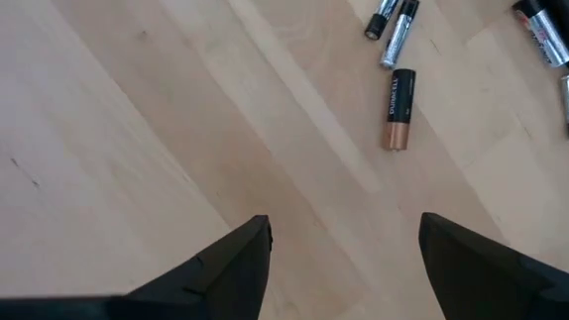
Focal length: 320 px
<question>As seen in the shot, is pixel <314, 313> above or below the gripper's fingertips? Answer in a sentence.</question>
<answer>In the shot, pixel <314, 313> is below the gripper's fingertips.</answer>
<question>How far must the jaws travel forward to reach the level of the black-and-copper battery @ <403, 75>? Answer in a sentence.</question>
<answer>The remaining forward travel before the fingers are even with the black-and-copper battery @ <403, 75> is 10.6 centimeters.</answer>
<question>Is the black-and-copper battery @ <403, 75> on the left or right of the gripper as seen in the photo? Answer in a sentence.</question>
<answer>With the gripper as reference, the black-and-copper battery @ <403, 75> sits to the right.</answer>
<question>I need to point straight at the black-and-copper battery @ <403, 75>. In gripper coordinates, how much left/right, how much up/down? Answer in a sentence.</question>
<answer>The in-plane displacement from the gripper axis to the black-and-copper battery @ <403, 75> amounts to 4.2 centimeters right and 4.5 centimeters up.</answer>
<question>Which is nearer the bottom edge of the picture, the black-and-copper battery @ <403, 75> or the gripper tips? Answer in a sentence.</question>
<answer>The gripper tips are nearer the bottom of the picture than the black-and-copper battery @ <403, 75>.</answer>
